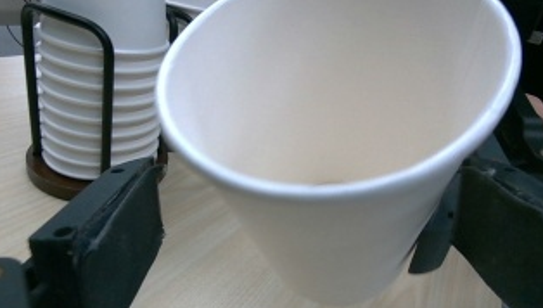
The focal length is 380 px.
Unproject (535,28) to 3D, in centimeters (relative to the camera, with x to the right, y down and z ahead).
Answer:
(10.9, -5.2, 15.2)

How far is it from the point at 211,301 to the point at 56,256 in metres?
0.17

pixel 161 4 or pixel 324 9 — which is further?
pixel 161 4

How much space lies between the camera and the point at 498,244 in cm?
7.3

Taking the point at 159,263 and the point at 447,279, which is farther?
the point at 447,279

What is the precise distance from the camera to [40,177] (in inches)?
10.64

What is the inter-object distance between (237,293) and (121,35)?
0.18 metres

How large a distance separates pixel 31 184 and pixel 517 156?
0.31 metres

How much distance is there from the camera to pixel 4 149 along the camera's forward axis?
309 millimetres

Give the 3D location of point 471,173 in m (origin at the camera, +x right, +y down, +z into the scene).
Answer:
(0.043, 0.004, 0.079)

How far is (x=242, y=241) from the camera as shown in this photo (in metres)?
0.28

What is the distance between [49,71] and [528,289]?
0.28 meters

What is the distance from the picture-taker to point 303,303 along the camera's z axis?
0.24 meters

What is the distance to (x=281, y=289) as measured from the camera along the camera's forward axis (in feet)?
0.80

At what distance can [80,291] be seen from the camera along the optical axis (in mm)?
66

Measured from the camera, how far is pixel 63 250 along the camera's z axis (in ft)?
0.21

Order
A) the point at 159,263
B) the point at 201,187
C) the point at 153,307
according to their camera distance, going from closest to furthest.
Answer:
the point at 153,307
the point at 159,263
the point at 201,187
